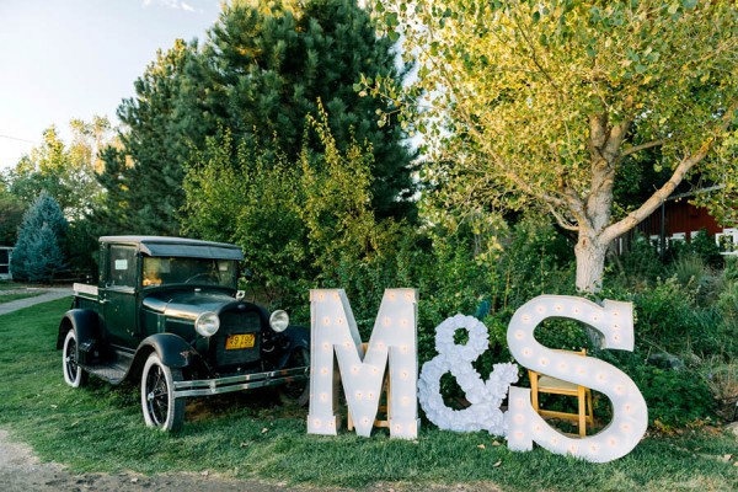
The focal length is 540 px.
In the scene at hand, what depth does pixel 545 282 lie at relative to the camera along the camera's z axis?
26.3ft

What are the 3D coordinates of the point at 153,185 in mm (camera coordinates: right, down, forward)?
(-5990, -1690, 14961)

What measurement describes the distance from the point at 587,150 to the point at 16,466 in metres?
7.44

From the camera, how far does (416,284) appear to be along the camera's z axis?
26.4 feet

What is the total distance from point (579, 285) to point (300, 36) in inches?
294

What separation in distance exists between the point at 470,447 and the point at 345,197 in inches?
196

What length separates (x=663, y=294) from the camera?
7.14 metres

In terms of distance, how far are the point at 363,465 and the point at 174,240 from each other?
367 centimetres

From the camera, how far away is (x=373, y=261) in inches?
331

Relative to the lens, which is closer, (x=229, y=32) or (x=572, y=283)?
(x=572, y=283)

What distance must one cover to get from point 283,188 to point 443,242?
10.4 feet

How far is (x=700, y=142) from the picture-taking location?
671 centimetres

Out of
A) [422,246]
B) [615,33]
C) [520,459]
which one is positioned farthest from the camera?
[422,246]

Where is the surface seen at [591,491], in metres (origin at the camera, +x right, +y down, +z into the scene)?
(1.55, 1.71, 3.76)

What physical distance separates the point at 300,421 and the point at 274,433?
0.44 metres

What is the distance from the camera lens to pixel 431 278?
804 cm

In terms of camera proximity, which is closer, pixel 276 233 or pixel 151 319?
pixel 151 319

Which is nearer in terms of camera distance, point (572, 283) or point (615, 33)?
point (615, 33)

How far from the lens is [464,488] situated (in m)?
3.84

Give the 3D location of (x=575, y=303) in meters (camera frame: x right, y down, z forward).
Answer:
(1.79, 0.50, 4.69)

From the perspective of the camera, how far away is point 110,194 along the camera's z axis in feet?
58.6

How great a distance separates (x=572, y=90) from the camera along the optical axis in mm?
6199

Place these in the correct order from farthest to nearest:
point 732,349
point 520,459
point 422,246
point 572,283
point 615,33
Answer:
point 422,246
point 572,283
point 732,349
point 615,33
point 520,459
